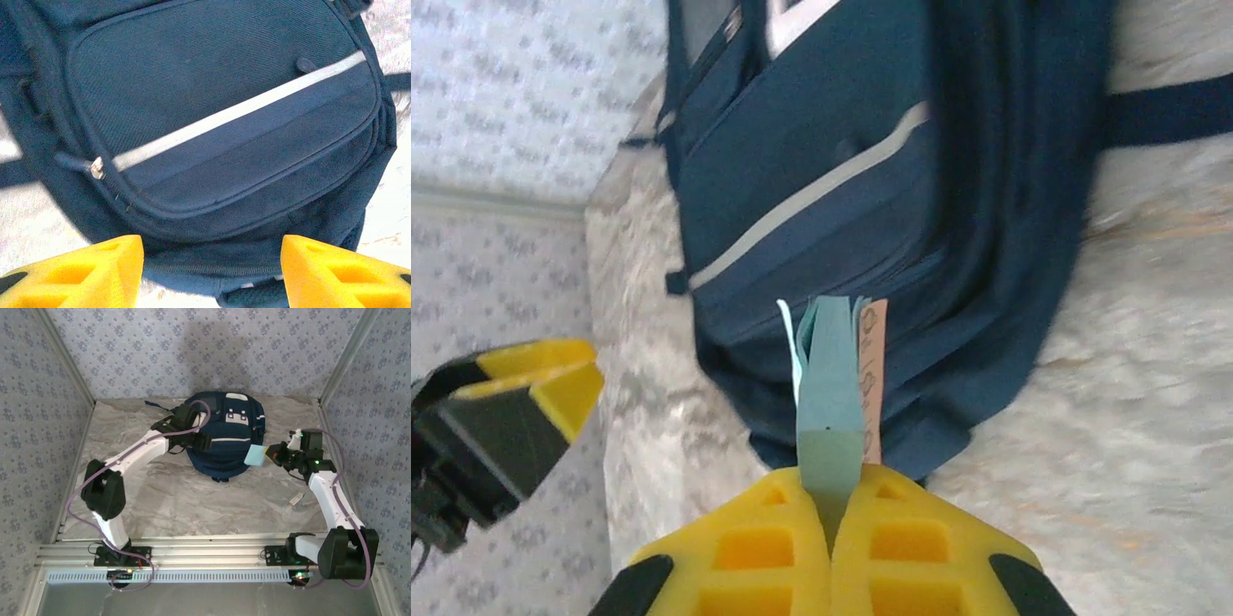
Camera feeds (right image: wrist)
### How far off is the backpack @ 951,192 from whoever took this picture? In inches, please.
8.4in

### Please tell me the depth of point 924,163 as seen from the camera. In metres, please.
0.211m

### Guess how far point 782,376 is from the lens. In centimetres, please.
32.4cm

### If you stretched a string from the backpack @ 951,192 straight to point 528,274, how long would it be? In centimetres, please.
82.6cm

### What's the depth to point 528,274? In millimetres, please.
831mm

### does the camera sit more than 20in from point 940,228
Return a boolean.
False

